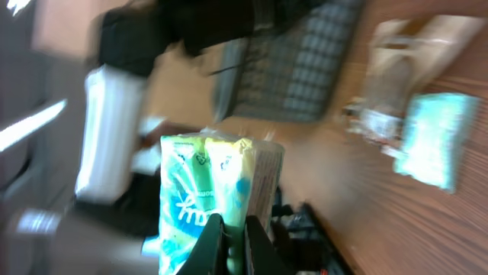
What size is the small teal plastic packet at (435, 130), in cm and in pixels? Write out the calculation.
True size ≈ 12.5 cm
Opposite edges: (422, 182), (446, 93)
Size in the image = √((446 - 422)² + (182 - 93)²) = 92 px
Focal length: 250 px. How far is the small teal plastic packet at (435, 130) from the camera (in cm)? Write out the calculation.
Depth = focal length × true size / size in the image = 250 × 12.5 / 92 = 34.0 cm
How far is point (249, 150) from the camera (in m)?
0.092
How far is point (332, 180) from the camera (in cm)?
55.9
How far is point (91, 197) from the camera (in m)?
0.324
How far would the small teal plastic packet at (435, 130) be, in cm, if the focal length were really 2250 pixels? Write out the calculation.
Depth = focal length × true size / size in the image = 2250 × 12.5 / 92 = 305.7 cm
